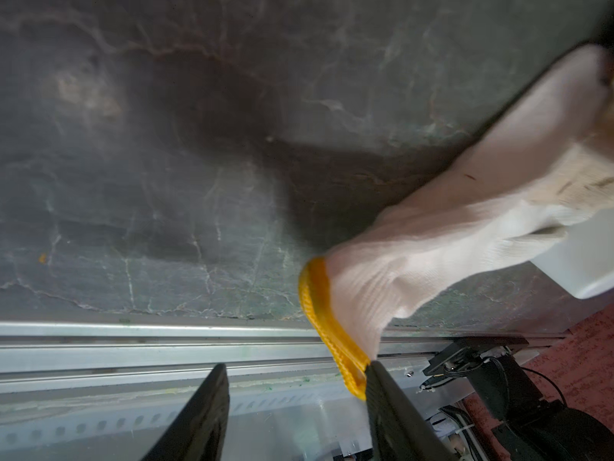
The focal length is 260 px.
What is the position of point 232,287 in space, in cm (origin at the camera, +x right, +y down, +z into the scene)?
(-3.7, 2.7, 12.8)

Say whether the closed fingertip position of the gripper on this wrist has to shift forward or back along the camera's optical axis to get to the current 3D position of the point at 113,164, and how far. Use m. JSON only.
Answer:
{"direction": "back", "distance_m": 0.021}

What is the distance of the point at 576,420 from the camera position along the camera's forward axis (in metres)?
0.286

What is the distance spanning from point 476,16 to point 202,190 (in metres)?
0.102

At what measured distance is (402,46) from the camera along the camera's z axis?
8.0 centimetres

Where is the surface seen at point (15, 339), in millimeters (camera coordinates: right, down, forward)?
(-125, 44, 106)

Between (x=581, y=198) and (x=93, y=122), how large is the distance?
22.2cm

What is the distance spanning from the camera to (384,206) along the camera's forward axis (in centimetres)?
12.4

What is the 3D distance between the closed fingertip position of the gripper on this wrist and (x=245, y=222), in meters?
0.058

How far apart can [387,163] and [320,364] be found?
0.598 feet

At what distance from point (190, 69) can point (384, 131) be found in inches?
2.66

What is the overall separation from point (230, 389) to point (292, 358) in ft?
0.172

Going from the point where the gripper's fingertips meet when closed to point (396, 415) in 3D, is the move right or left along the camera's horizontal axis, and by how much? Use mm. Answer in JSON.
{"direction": "right", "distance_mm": 27}

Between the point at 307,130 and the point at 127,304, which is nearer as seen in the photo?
the point at 307,130

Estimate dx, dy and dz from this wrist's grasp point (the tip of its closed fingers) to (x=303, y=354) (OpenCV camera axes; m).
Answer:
(0.000, 0.041, 0.108)

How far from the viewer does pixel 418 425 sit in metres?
0.068

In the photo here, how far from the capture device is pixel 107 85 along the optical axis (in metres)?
0.063

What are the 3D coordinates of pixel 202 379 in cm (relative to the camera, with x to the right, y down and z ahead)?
(-7.3, 9.8, 18.0)

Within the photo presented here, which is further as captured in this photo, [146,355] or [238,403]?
[238,403]

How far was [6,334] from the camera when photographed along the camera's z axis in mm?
101

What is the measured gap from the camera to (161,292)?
0.376ft

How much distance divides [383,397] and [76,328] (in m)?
0.131

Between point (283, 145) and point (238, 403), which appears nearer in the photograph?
point (283, 145)

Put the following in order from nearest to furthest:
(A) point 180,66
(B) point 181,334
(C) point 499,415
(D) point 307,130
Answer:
(A) point 180,66
(D) point 307,130
(B) point 181,334
(C) point 499,415

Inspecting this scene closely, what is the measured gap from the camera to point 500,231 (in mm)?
163

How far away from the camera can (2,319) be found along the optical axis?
0.097 meters

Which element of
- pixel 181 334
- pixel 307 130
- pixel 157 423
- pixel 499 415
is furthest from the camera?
pixel 499 415
